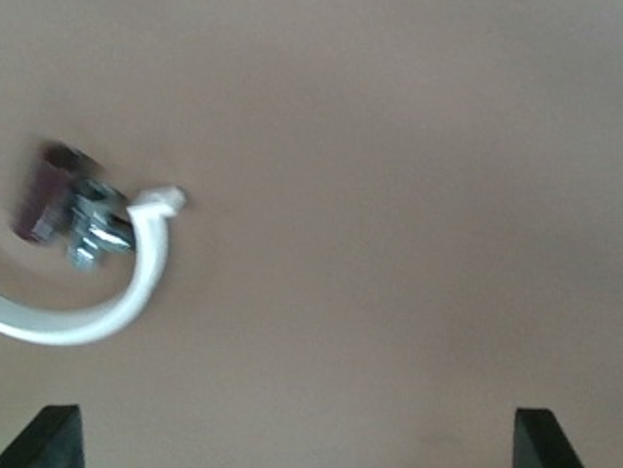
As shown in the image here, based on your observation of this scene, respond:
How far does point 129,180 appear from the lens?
47.6 centimetres

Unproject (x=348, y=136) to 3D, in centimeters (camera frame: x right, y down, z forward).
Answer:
(2.3, -6.0, 44.8)

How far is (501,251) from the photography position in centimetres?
47.8

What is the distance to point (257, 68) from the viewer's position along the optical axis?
432mm

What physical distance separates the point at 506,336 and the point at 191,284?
0.22 m

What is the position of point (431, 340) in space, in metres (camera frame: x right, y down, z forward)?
(0.084, 0.074, 0.517)

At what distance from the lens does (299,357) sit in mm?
534

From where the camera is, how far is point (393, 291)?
0.50 metres

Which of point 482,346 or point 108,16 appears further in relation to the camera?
point 482,346

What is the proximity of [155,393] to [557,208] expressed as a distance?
0.32 m

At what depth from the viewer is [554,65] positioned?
414 millimetres

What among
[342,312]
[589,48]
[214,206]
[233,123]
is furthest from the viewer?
[342,312]

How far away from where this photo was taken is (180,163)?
1.532 ft

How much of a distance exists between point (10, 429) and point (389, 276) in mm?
327

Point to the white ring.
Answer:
(48,325)

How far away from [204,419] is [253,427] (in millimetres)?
38

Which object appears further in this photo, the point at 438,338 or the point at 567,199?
the point at 438,338

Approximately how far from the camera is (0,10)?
429 millimetres
